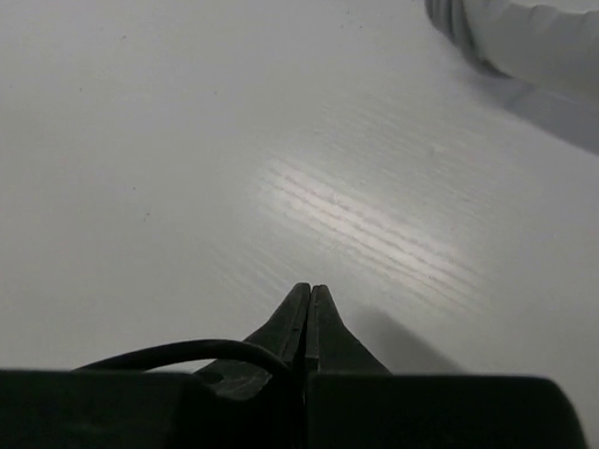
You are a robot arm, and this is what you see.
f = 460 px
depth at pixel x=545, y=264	16.1 cm.
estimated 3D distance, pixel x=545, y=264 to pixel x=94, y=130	24.0 cm.
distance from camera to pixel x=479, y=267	17.0 cm.
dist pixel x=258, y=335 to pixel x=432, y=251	10.0 cm.
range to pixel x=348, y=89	20.7 cm.
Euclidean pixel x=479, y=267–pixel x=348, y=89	9.8 cm.
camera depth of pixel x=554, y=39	12.2 cm.
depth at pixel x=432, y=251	17.8 cm.
